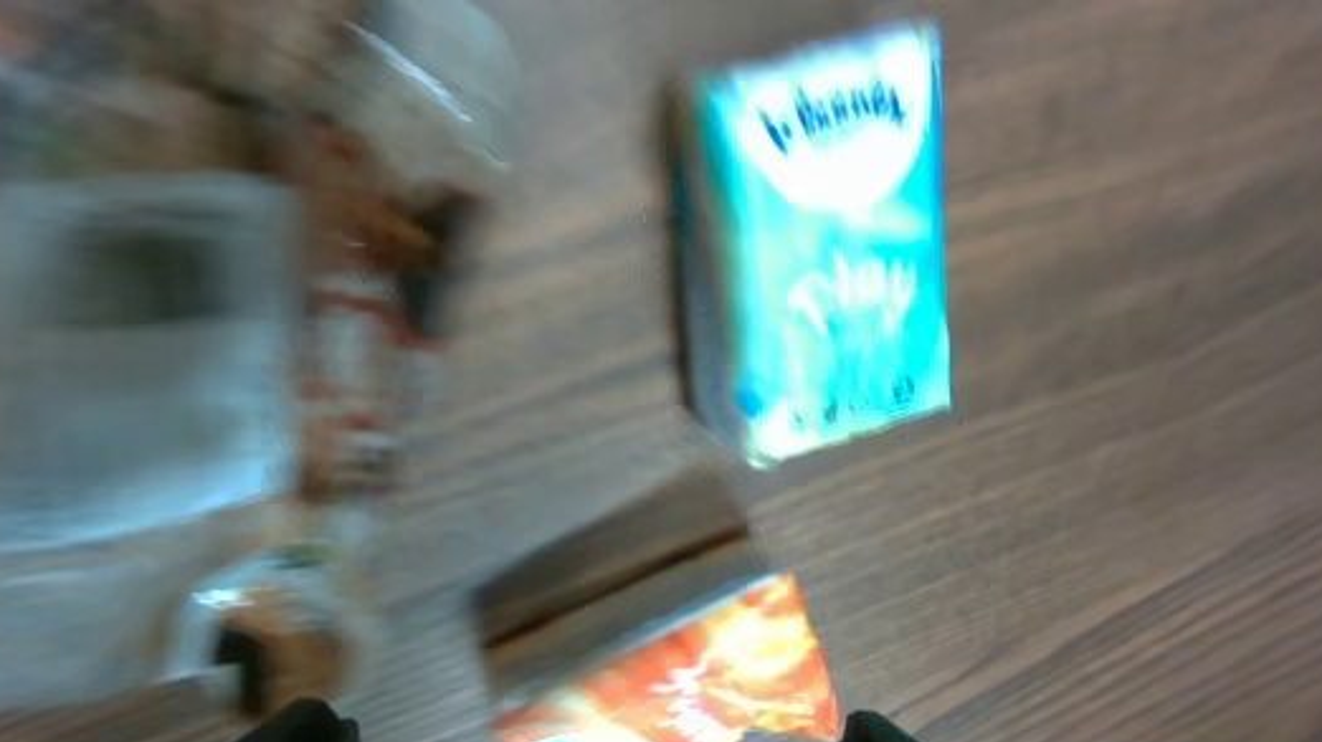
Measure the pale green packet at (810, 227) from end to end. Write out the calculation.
Physical size ≈ 7.2 cm
Edge pixels: (805, 50), (818, 447)
Size in pixels = √((818 − 805)² + (447 − 50)²) = 397 px
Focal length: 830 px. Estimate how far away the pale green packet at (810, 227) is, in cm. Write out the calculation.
Depth = focal length × physical size / size in pixels = 830 × 7.2 / 397 = 15.1 cm
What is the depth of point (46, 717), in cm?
18.5
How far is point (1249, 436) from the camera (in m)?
0.23
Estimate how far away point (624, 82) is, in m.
0.16
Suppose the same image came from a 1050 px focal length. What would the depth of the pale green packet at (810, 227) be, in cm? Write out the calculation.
Depth = focal length × physical size / size in pixels = 1050 × 7.2 / 397 = 19.0 cm
